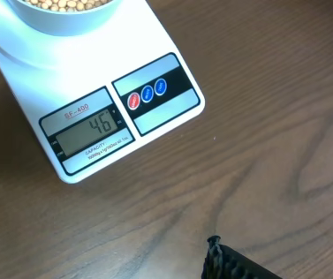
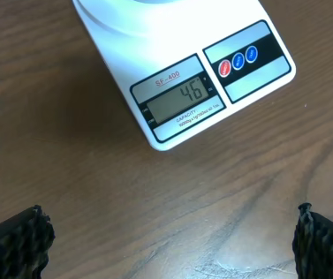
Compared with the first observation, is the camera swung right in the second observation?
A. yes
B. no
B.
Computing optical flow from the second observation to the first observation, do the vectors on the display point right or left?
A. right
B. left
B.
